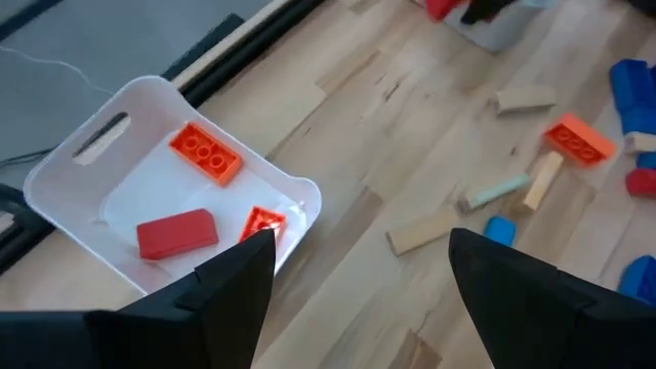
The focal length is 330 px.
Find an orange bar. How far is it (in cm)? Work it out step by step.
Pixel: (572, 136)
Edges: (555, 123), (603, 159)
Size in pixels = √((603 − 555)² + (159 − 123)²) = 60 px
Actual size ≈ 6.4 cm
Depth = focal length × actual size / size in pixels = 330 × 6.4 / 60 = 35.2 cm
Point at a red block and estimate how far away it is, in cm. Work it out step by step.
Pixel: (174, 235)
Edges: (138, 244), (214, 225)
Size in pixels = √((214 − 138)² + (244 − 225)²) = 78 px
Actual size ≈ 6.6 cm
Depth = focal length × actual size / size in pixels = 330 × 6.6 / 78 = 27.9 cm
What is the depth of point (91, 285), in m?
0.304
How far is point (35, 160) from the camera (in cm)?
118.3
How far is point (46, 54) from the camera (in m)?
1.314
